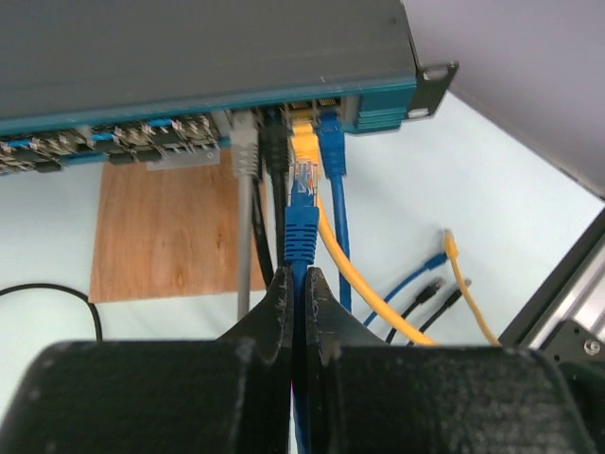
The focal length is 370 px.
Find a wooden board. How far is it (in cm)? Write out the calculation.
Pixel: (166, 222)
Edge pixels: (158, 171), (167, 296)
Apparent span = √((167 - 158)² + (296 - 171)²) = 125 px
Real span ≈ 16.7 cm
Depth = focal length · real span / apparent span = 370 · 16.7 / 125 = 49.4 cm
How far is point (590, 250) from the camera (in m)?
0.446
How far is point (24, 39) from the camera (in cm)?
18.1
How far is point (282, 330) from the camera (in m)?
0.084
